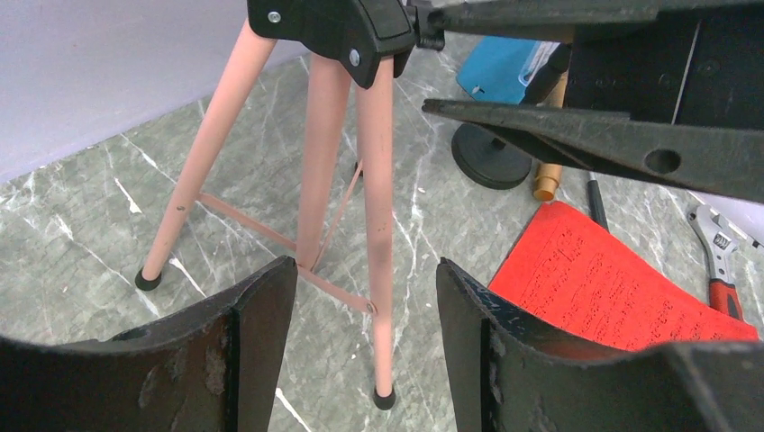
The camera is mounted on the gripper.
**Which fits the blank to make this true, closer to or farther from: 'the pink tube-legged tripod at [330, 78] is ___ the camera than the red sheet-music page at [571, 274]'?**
Closer to

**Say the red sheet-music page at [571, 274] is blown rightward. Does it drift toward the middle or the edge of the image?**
The edge

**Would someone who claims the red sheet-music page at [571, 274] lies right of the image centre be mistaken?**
No

